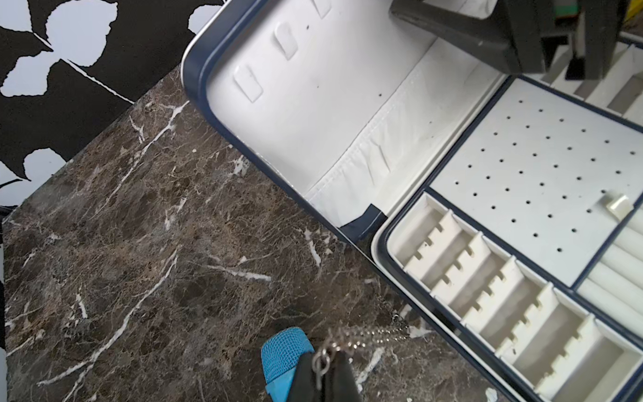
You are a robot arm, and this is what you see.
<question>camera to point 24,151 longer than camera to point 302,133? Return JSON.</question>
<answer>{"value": true}</answer>
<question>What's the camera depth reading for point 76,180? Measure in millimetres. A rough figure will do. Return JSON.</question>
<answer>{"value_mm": 501}</answer>
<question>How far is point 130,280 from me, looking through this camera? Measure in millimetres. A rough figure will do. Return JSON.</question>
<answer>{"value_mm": 396}</answer>
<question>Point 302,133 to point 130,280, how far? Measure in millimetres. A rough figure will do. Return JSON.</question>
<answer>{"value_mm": 335}</answer>
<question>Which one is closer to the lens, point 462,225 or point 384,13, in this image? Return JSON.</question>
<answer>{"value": "point 384,13"}</answer>
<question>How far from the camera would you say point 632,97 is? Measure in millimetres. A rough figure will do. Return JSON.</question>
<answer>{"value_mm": 207}</answer>
